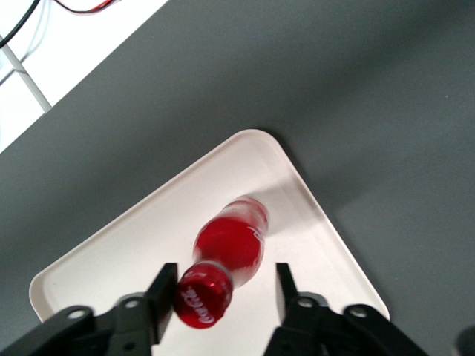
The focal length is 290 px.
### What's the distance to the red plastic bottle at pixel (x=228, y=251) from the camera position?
It's roughly 0.169 m from the lens.

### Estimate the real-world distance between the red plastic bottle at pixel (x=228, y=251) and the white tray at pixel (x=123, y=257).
Looks like 0.222 m.

